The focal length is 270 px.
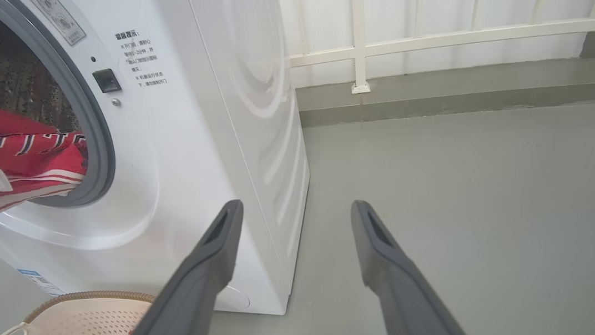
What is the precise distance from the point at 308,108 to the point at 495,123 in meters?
0.582

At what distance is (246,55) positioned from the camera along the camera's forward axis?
0.350m

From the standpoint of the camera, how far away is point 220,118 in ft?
0.906

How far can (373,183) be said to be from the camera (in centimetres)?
72.3

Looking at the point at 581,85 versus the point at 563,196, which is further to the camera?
the point at 581,85

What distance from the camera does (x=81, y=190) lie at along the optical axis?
0.353m

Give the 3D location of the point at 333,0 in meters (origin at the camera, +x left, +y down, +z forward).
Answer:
(-0.115, -0.529, 0.848)

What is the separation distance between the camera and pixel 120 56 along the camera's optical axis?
0.708 ft

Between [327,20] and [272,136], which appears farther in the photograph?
[327,20]

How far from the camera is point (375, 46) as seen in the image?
2.955 ft

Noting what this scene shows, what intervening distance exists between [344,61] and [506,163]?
0.598 m

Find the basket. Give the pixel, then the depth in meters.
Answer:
(71,320), 0.460 meters

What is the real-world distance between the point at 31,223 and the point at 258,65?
0.454 m

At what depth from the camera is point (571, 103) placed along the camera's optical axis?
83.4 cm

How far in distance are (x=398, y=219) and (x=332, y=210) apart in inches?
5.91

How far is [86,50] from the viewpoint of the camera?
9.21 inches

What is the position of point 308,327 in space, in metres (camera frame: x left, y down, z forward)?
(-0.019, 0.271, 0.463)

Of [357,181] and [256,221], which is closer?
[256,221]
